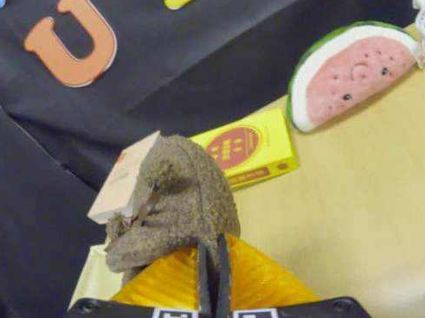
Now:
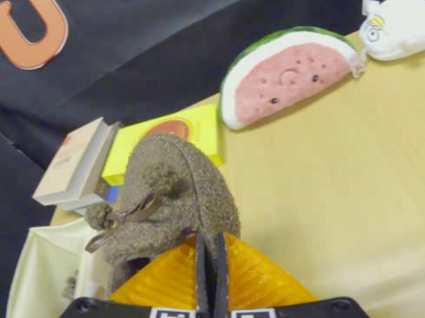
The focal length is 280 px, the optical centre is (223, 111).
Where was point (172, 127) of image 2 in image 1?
[238, 135]
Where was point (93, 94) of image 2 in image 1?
[147, 109]
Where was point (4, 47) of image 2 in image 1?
[49, 65]
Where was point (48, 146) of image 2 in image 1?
[98, 165]
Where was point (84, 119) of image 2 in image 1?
[138, 135]
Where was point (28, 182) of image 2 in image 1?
[79, 202]
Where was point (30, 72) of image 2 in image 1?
[79, 89]
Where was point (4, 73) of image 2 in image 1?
[51, 91]
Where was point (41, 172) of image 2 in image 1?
[95, 191]
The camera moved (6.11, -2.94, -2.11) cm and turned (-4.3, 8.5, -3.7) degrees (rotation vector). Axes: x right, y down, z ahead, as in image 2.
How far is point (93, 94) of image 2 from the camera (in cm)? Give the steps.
In image 1: (147, 109)
Lens distortion: too large to triangulate
Estimated depth ≈ 85.0 cm
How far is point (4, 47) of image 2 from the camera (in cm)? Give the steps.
In image 1: (49, 65)
Lens distortion: too large to triangulate
Estimated depth ≈ 72.4 cm
